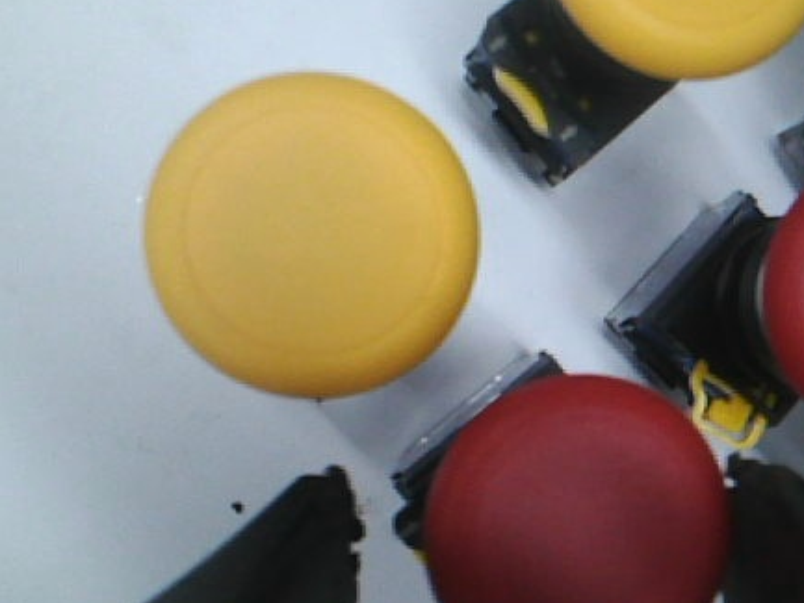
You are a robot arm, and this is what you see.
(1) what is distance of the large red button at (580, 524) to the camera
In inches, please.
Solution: approx. 4.4 in
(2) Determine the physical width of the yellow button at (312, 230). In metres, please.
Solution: approx. 0.038 m
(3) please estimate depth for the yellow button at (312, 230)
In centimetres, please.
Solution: approx. 10.5 cm
